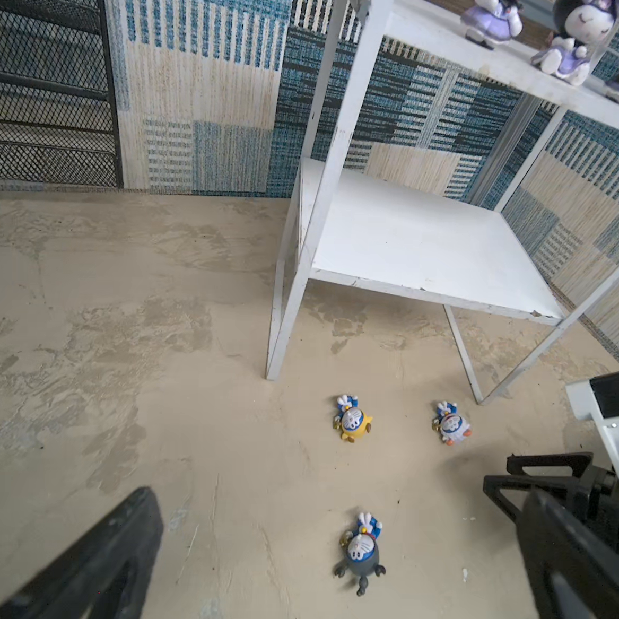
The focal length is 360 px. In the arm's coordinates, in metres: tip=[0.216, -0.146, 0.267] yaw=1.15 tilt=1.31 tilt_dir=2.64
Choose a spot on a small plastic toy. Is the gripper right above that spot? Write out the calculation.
Small plastic toy: at (450, 425)
Spot straight below the gripper: below the picture
Error right in the picture ≈ 0.201 m
Error up in the picture ≈ 0.185 m
Picture right, in the arm's axes = (cos(yaw), sin(yaw)) = (cos(1.15), sin(1.15)) = (0.408, 0.913)
Picture up, in the arm's axes = (-sin(yaw), cos(yaw)) = (-0.913, 0.408)
Move = error right · picture right + error up · picture up = 0.201 · (0.408, 0.913) + 0.185 · (-0.913, 0.408) = (-0.087, 0.259) m
Target = tip + move = (0.216, -0.146) + (-0.087, 0.259) = (0.129, 0.113) m
Length of the move = √((-0.087)² + 0.259²) = 0.273 m
Lined up (within 0.02 m)? 0.273 ≥ 0.02, so no
